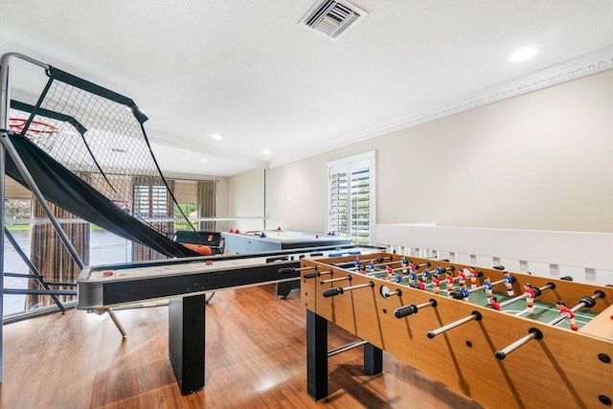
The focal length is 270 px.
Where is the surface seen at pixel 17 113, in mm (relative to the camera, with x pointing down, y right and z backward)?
(-928, -2946, -2771)

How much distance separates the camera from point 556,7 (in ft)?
4.76

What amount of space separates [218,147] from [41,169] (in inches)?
109

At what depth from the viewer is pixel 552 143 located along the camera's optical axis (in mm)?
2057

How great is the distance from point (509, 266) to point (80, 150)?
4.45 meters

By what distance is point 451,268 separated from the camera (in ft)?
5.26

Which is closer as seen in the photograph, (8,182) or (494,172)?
(494,172)

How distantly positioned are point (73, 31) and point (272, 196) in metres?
4.06

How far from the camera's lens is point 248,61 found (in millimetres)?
2037

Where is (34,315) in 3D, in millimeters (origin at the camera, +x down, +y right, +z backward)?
(1265, -3103, -3094)

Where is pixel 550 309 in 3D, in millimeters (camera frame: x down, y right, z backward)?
(429, 992, -1105)

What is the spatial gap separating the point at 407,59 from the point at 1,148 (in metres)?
2.92

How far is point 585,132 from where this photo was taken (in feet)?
6.28

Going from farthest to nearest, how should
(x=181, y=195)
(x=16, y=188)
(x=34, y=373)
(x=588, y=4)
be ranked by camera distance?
(x=181, y=195)
(x=16, y=188)
(x=34, y=373)
(x=588, y=4)

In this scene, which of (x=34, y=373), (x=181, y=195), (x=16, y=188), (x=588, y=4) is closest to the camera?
(x=588, y=4)

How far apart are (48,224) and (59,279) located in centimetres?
75

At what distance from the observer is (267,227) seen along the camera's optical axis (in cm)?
573

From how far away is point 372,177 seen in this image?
3457 mm

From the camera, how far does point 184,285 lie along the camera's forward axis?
154cm

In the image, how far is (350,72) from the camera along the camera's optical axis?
217cm

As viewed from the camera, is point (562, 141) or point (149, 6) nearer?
point (149, 6)

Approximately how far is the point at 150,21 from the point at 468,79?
93.0 inches

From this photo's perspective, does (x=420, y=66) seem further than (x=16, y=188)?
No
